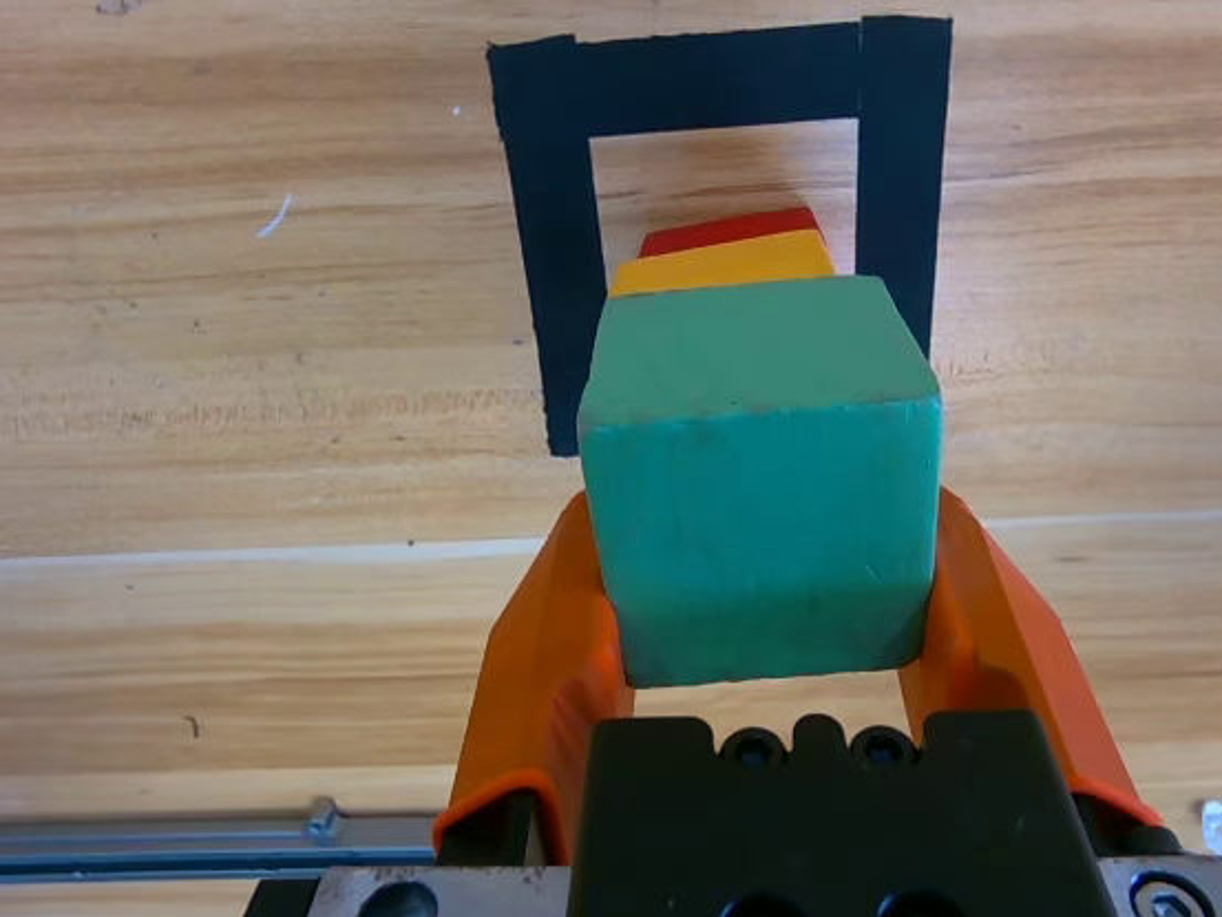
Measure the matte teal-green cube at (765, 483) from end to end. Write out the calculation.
Physical size ≈ 5.3 cm
Endpoints: (749, 286), (781, 674)
Apparent size = sqrt((781 - 749)^2 + (674 - 286)^2) = 389 px
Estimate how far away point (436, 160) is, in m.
0.204
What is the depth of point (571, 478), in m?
0.244
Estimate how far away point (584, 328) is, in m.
0.223
